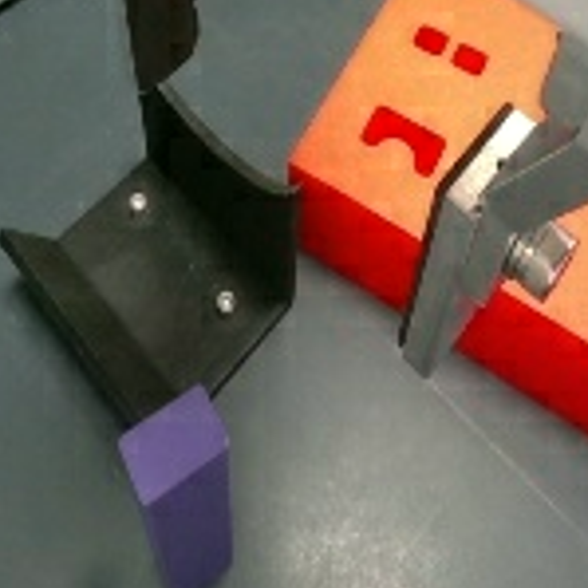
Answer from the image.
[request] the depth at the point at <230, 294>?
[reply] 0.332 meters
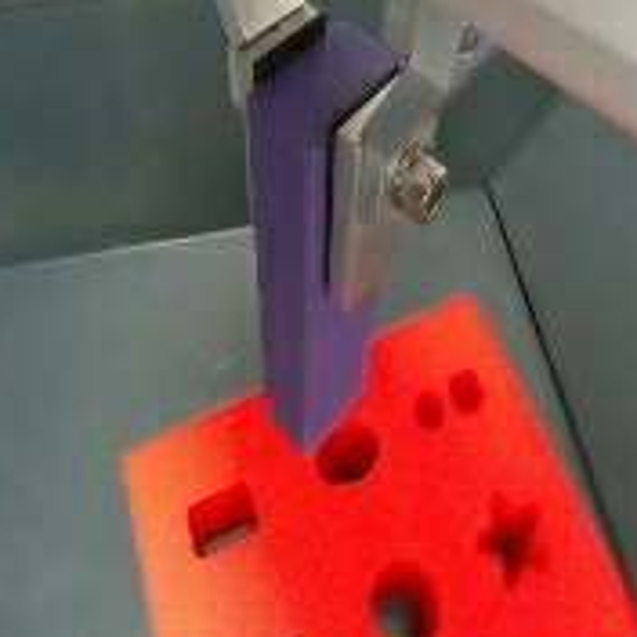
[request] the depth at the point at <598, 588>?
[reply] 0.291 meters
